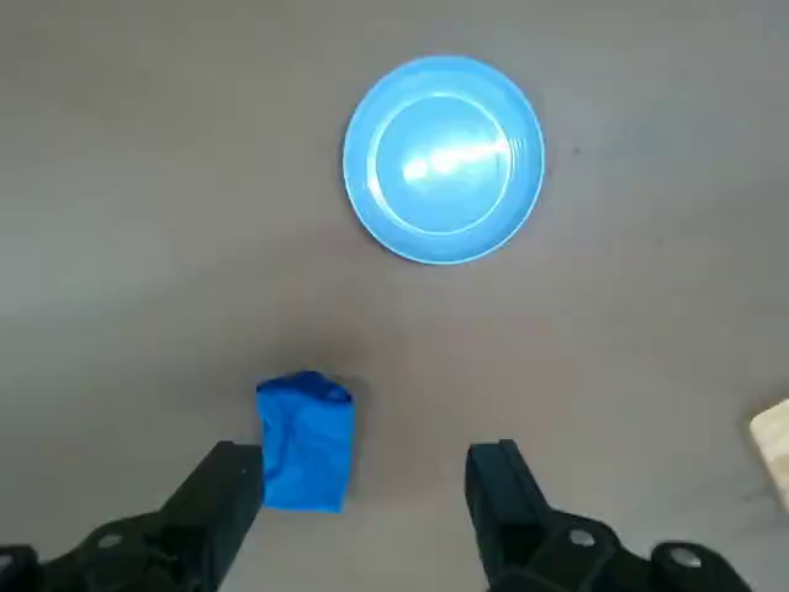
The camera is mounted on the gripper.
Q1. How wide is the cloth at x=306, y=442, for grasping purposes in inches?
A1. 3.8

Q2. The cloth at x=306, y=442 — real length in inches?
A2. 6.0

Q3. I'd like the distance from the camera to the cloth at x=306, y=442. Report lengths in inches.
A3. 19.8

